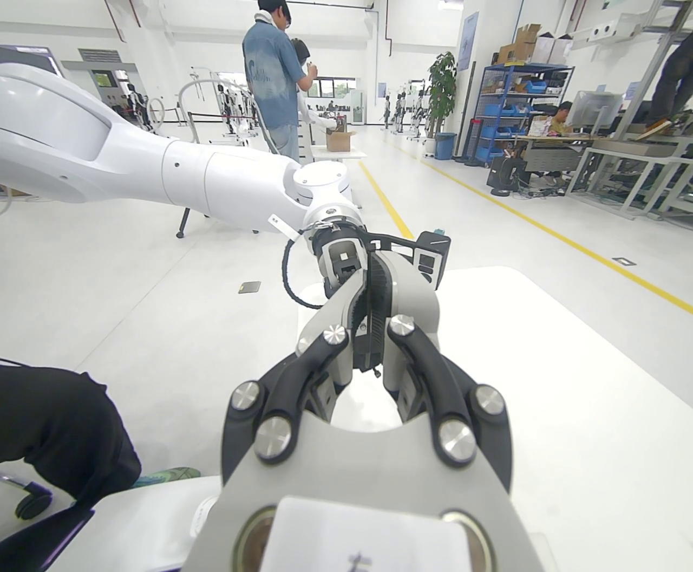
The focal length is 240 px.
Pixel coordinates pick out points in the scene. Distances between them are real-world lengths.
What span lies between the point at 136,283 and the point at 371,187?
2798mm

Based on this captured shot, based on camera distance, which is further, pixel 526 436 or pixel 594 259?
pixel 594 259

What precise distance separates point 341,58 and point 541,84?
13.851ft

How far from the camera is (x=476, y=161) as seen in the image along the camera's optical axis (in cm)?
461.9

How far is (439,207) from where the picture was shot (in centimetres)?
295.0

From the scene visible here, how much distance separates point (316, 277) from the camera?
1.750 meters

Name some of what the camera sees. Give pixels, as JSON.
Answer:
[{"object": "thin black zip tie strip", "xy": [371, 324]}]

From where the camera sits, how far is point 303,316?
1.647 feet

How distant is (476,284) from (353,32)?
7.094 meters

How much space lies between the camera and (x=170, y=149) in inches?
11.08

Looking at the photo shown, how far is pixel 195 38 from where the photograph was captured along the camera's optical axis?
4.880 m

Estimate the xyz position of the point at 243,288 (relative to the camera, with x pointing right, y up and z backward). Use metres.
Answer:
(-0.837, -0.142, -1.630)

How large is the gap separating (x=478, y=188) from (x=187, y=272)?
3.654 meters

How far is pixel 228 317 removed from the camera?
1406 millimetres

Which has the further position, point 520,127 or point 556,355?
point 520,127

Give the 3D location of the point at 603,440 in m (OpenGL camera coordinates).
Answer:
(0.325, -0.238, -0.331)

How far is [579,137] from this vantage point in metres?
3.035

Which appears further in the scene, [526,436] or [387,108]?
[387,108]
